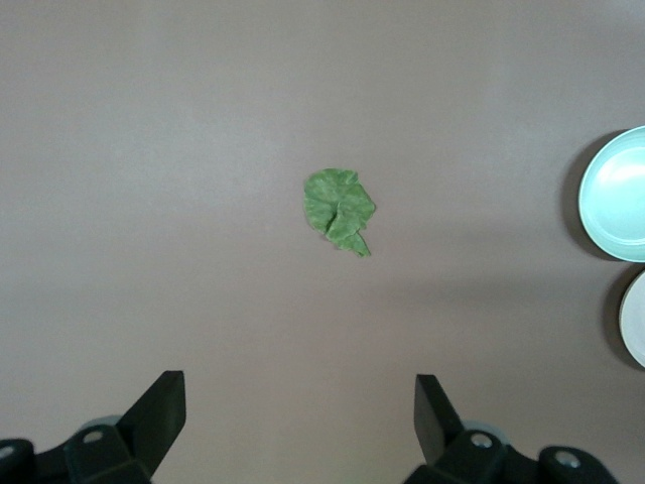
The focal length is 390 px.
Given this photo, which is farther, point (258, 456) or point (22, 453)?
point (258, 456)

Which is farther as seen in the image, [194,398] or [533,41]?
[194,398]

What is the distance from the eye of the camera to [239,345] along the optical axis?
2.091 feet

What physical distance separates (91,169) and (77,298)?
21.2cm

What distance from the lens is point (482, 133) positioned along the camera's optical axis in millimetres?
579

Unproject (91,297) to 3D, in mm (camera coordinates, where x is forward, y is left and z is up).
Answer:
(634, 384, -84)

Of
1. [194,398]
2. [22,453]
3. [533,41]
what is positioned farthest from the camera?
[194,398]

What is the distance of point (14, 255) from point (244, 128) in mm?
430

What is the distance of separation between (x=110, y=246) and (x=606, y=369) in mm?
821

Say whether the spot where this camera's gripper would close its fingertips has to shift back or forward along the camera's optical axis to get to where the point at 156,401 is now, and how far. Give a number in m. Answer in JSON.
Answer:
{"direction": "back", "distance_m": 0.036}

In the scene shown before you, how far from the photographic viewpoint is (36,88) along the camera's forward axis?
58.9 centimetres

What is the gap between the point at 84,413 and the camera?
66.4 centimetres

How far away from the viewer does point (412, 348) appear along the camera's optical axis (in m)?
0.629

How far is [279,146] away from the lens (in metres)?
0.591

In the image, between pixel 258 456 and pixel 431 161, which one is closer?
pixel 431 161

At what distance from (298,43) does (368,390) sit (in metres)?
0.550

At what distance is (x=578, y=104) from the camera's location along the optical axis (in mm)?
568

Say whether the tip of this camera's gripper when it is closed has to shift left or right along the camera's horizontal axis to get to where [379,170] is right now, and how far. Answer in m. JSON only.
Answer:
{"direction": "right", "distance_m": 0.092}

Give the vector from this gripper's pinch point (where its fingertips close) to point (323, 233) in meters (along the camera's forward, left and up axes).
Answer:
(0.442, -0.006, 0.082)

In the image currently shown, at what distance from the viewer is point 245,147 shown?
0.593 meters

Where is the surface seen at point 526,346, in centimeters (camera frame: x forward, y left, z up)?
(62.3, -32.2, -16.0)

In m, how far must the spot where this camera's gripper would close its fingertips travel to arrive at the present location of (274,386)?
0.516

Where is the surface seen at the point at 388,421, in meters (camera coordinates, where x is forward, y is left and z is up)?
(0.648, -0.105, -0.292)

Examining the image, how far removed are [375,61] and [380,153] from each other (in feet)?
0.439

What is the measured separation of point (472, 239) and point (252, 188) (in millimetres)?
348

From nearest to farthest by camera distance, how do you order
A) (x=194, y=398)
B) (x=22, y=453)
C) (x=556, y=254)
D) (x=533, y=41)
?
(x=22, y=453) < (x=533, y=41) < (x=556, y=254) < (x=194, y=398)

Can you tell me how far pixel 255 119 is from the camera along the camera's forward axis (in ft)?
1.923
